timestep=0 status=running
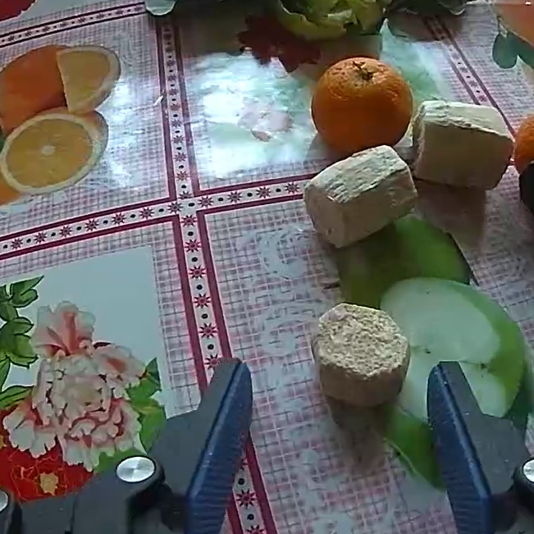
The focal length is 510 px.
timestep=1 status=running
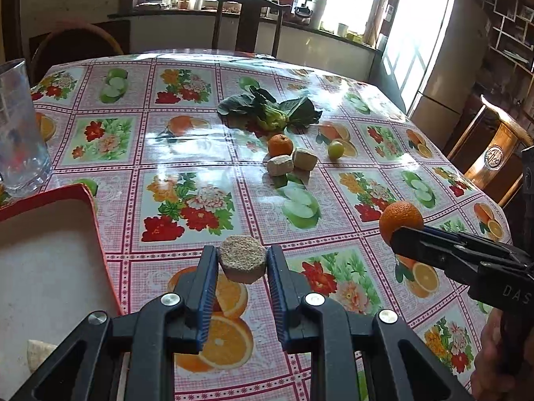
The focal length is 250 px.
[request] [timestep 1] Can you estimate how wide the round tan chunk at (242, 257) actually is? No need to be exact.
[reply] Probably around 0.02 meters.
